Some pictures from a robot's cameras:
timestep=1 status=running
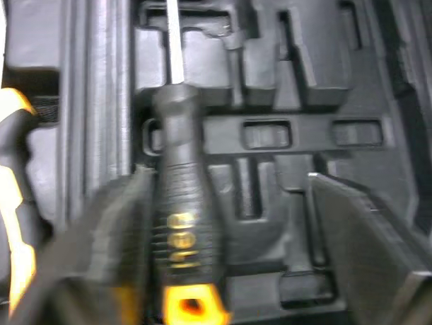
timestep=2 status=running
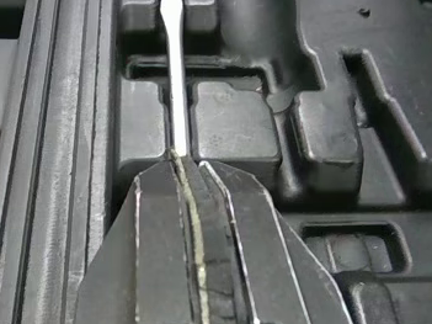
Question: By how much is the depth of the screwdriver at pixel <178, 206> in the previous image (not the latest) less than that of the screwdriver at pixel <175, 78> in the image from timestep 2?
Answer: 51 mm

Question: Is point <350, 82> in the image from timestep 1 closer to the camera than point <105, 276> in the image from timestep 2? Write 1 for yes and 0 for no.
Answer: 0

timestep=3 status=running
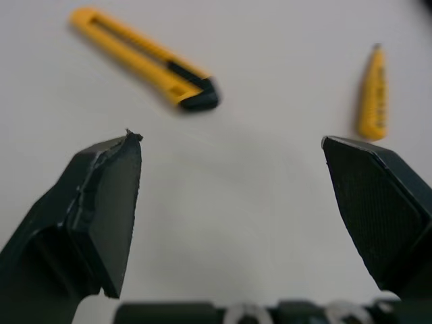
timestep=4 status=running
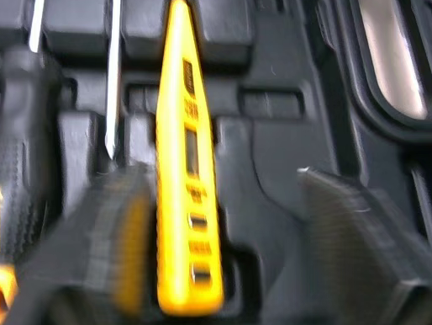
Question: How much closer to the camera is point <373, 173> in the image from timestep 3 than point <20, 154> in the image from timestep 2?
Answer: 29 mm

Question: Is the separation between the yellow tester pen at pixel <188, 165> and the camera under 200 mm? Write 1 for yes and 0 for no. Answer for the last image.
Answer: 1

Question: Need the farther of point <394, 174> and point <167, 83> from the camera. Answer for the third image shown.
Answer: point <167, 83>

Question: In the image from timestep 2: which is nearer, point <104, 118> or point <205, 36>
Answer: point <104, 118>

